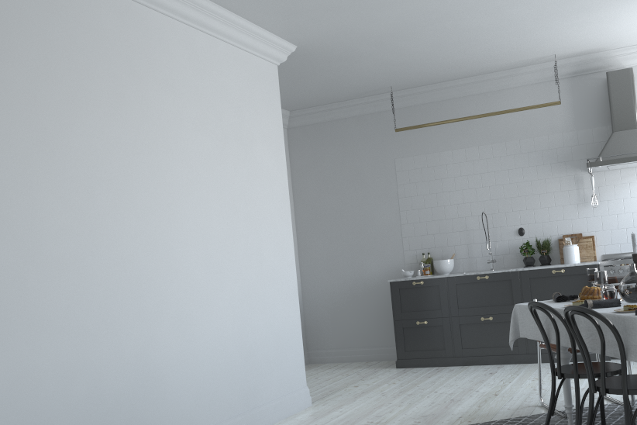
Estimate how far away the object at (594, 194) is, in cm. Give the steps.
Opposite edges: (593, 175), (593, 207)
Real size ≈ 35.6 cm
Size in pixels = 207 - 175 = 32 px
Focal length ≈ 690 px
Distance from the camera = focal length * real size / size in pixels = 690 * 35.6 / 32 = 767.6 cm
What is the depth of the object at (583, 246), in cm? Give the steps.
Opposite edges: (558, 248), (595, 248)
Real size ≈ 43.0 cm
Size in pixels = 595 - 558 = 37 px
Distance from the camera = focal length * real size / size in pixels = 690 * 43.0 / 37 = 801.9 cm
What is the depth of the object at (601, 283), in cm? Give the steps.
Opposite edges: (600, 271), (603, 299)
Real size ≈ 18.1 cm
Size in pixels = sqrt((603 - 600)^2 + (299 - 271)^2) = 28 px
Distance from the camera = focal length * real size / size in pixels = 690 * 18.1 / 28 = 446.0 cm
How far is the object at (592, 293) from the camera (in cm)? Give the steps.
Opposite edges: (578, 294), (602, 293)
Real size ≈ 16.4 cm
Size in pixels = sqrt((602 - 578)^2 + (294 - 293)^2) = 24 px
Distance from the camera = focal length * real size / size in pixels = 690 * 16.4 / 24 = 471.5 cm
